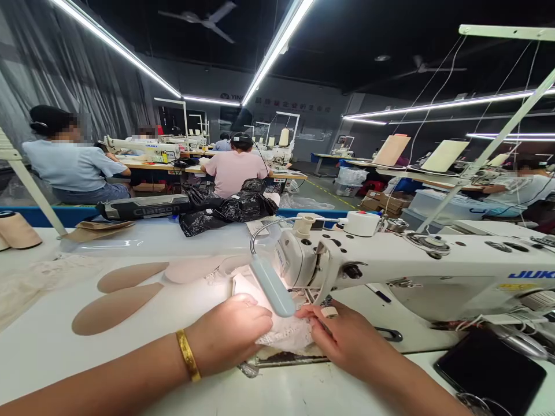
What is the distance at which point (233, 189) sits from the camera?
1225 millimetres

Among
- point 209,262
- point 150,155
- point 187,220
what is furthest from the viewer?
point 150,155

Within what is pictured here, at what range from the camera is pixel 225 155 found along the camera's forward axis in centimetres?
113.1

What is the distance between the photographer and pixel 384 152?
544mm

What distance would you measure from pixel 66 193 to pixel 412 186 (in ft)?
11.699

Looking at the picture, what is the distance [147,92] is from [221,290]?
629.3cm

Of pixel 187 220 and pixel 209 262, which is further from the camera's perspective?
pixel 187 220

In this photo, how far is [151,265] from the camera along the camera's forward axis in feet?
1.199

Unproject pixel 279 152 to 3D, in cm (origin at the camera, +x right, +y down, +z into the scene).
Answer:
(1.2, -66.3, 161.8)

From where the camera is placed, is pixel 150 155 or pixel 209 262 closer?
pixel 209 262

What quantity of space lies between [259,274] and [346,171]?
3389 mm

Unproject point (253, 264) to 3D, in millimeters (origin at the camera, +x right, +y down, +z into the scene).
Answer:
(-31, 92, 217)

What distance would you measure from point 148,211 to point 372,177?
3667mm

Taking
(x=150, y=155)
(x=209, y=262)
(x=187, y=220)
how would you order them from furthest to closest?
(x=150, y=155) → (x=187, y=220) → (x=209, y=262)

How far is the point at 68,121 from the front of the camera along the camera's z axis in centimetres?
86.0

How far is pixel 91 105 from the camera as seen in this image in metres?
2.600

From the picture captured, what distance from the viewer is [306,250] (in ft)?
0.693

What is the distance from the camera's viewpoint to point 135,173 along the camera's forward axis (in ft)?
4.605

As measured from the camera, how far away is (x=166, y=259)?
0.389 metres

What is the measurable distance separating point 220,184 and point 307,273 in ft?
3.720

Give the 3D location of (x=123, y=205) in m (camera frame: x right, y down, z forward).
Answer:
(-0.437, -0.007, 0.461)

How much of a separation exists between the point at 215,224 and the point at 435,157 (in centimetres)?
66.9
